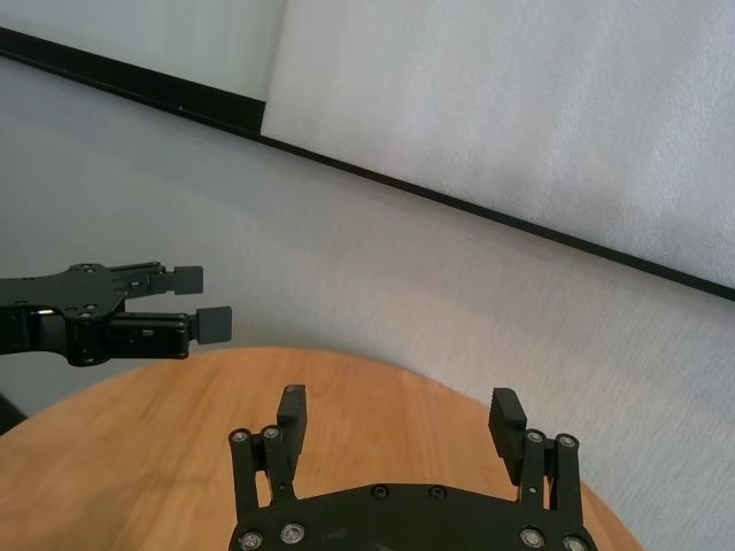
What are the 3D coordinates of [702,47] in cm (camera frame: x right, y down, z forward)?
(30.0, -20.7, 40.2)

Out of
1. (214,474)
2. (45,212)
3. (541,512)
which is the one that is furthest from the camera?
(45,212)

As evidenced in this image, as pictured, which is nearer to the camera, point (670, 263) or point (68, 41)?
point (670, 263)

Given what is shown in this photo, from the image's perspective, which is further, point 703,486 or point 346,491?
point 703,486

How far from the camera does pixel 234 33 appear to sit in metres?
0.639

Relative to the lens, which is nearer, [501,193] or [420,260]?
[501,193]

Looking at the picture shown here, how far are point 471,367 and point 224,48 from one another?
1.873ft

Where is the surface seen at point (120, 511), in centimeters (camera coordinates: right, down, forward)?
(-18.9, 17.8, 34.2)

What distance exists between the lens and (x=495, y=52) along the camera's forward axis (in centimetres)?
48.3

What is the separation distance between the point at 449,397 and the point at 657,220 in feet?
1.042

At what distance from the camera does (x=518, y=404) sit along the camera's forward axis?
0.504 feet

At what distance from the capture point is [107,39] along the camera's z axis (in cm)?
75.1

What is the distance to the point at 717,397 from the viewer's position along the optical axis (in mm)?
470

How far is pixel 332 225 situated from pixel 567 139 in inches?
12.85

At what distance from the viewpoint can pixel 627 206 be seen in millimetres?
454

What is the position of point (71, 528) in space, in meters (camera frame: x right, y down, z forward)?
(-0.212, 0.180, 0.322)

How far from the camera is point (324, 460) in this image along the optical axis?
1.448 ft

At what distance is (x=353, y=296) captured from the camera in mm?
665

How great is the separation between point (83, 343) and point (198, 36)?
0.612m

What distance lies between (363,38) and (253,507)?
552mm

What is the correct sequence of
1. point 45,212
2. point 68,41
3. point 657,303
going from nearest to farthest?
point 657,303 → point 68,41 → point 45,212

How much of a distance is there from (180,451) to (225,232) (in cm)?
42.5

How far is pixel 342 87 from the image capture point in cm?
56.7
